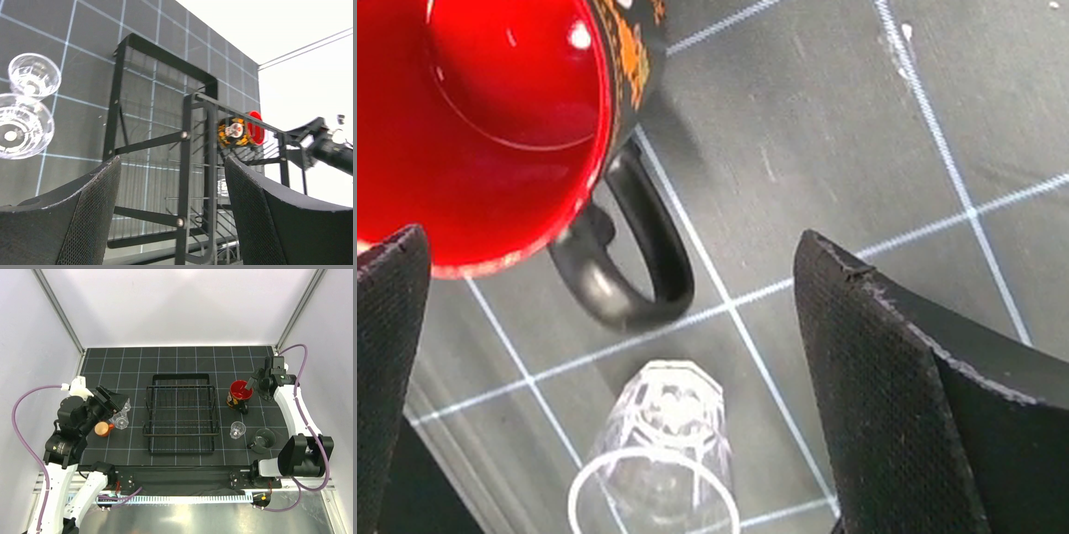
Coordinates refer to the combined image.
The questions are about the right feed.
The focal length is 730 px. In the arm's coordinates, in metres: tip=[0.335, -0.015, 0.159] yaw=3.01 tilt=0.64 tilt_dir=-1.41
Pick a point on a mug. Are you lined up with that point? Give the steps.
Mug: at (445, 69)
Spot straight below the gripper: (692, 109)
Error right in the picture ≈ -0.099 m
Error up in the picture ≈ 0.014 m
Picture right, in the arm's axes = (cos(yaw), sin(yaw)) = (cos(3.01), sin(3.01)) = (-0.991, 0.131)
Picture up, in the arm's axes = (-sin(yaw), cos(yaw)) = (-0.131, -0.991)
Move = error right * picture right + error up * picture up = -0.099 * (-0.991, 0.131) + 0.014 * (-0.131, -0.991) = (0.096, -0.027) m
Target = tip + move = (0.335, -0.015) + (0.096, -0.027) = (0.431, -0.042) m
Distance to move = sqrt(0.096^2 + (-0.027)^2) = 0.100 m
Lined up (within 0.02 m)? 0.100 >= 0.02, so no
